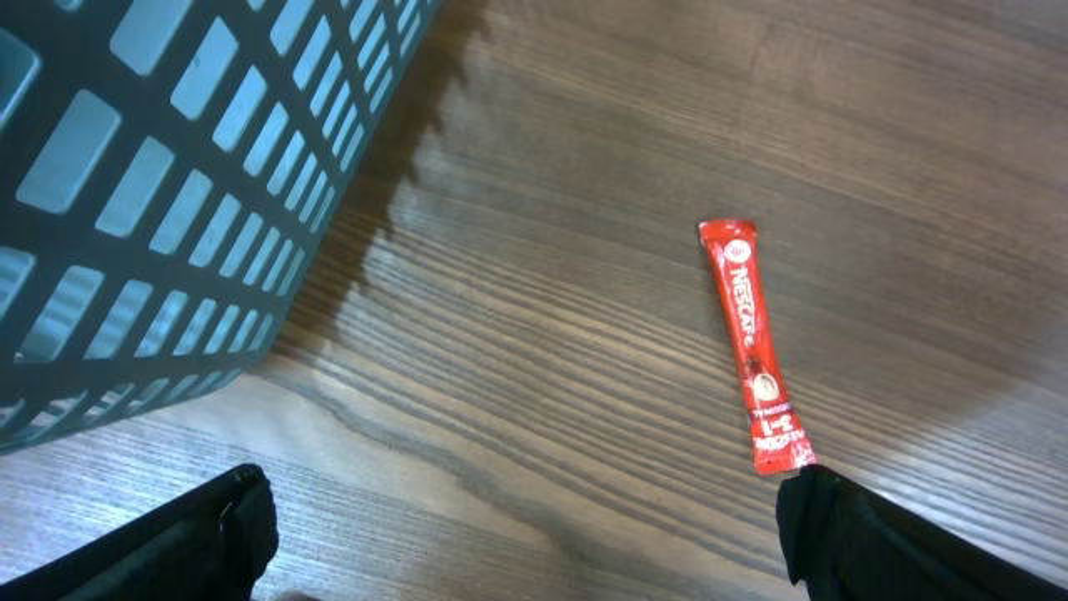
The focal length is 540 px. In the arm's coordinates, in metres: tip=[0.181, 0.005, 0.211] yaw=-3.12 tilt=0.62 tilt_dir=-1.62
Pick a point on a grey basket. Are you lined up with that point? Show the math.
Grey basket: pixel (191, 107)
Spot straight below the gripper: (514, 420)
Error right in the picture ~ -0.093 m
Error up in the picture ~ 0.094 m
Picture right, in the arm's axes = (cos(yaw), sin(yaw)) = (cos(-3.12), sin(-3.12)) = (-1.000, -0.022)
Picture up, in the arm's axes = (-sin(yaw), cos(yaw)) = (0.022, -1.000)
Move = error right * picture right + error up * picture up = -0.093 * (-1.000, -0.022) + 0.094 * (0.022, -1.000) = (0.095, -0.092) m
Target = tip + move = (0.181, 0.005) + (0.095, -0.092) = (0.276, -0.087) m
Length of the move = sqrt(0.095**2 + (-0.092)**2) = 0.132 m
Lined up (within 0.02 m)? 0.132 >= 0.02, so no
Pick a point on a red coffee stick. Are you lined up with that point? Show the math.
Red coffee stick: pixel (785, 453)
Spot straight below the gripper: (514, 420)
Error right in the picture ~ 0.159 m
Error up in the picture ~ -0.018 m
Picture right, in the arm's axes = (cos(yaw), sin(yaw)) = (cos(-3.12), sin(-3.12)) = (-1.000, -0.022)
Picture up, in the arm's axes = (-sin(yaw), cos(yaw)) = (0.022, -1.000)
Move = error right * picture right + error up * picture up = 0.159 * (-1.000, -0.022) + (-0.018) * (0.022, -1.000) = (-0.159, 0.015) m
Target = tip + move = (0.181, 0.005) + (-0.159, 0.015) = (0.022, 0.020) m
Length of the move = sqrt((-0.159)**2 + 0.015**2) = 0.160 m
Lined up (within 0.02 m)? 0.160 >= 0.02, so no
